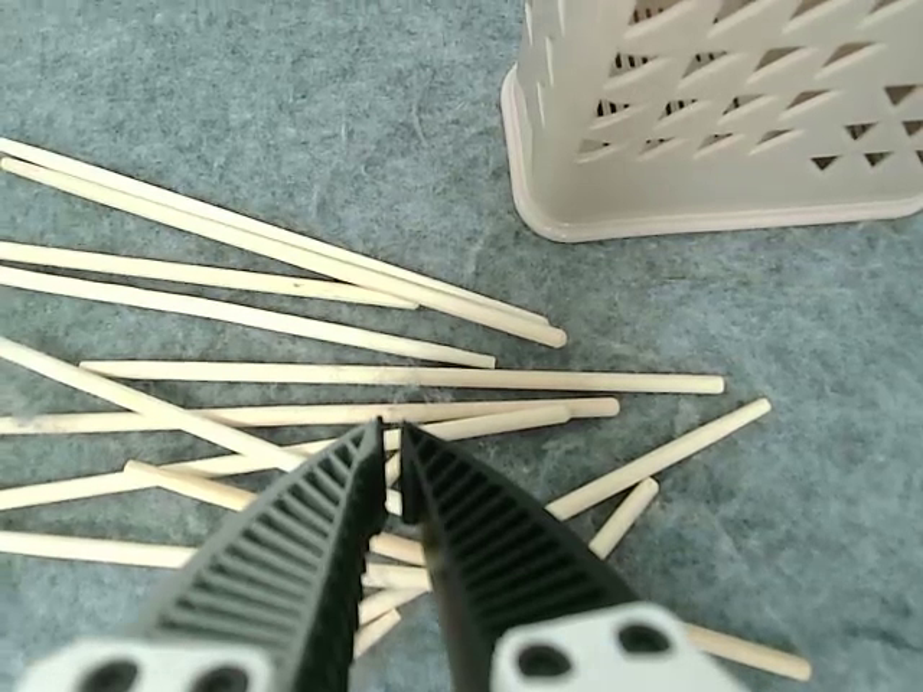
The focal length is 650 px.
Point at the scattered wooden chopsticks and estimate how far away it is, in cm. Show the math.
Position in the image: (404, 378)
Edges: (84, 368), (724, 385)
Size in pixels = √((724 - 84)² + (385 - 368)²) = 640 px
Physical size ≈ 19.6 cm
Depth = focal length · physical size / size in pixels = 650 · 19.6 / 640 = 19.9 cm
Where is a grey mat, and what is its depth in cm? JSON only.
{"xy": [217, 85], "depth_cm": 23.2}
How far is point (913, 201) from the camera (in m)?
0.218
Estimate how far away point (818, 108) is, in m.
0.161
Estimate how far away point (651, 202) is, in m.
0.200
